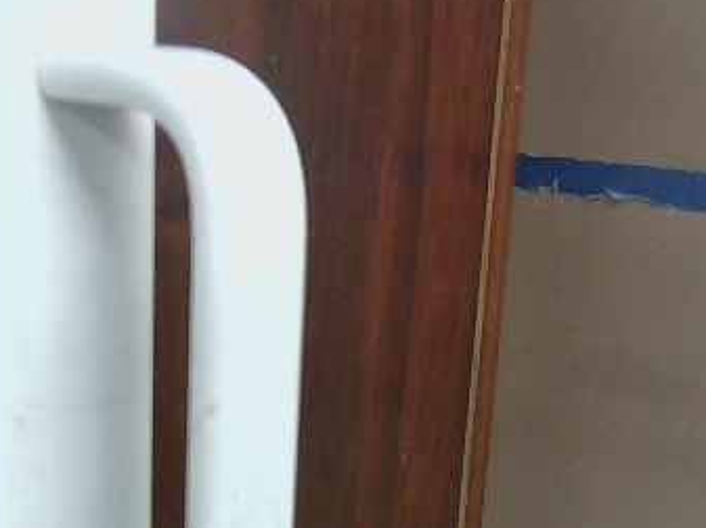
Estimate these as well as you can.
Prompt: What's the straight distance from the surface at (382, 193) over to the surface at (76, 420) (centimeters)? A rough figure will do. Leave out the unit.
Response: 10

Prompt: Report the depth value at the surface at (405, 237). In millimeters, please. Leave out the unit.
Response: 219

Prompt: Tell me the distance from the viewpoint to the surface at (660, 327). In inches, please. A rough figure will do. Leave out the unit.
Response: 10

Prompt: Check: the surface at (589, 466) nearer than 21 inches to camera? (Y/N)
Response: Y

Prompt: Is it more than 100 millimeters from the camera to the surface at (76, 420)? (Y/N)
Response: Y

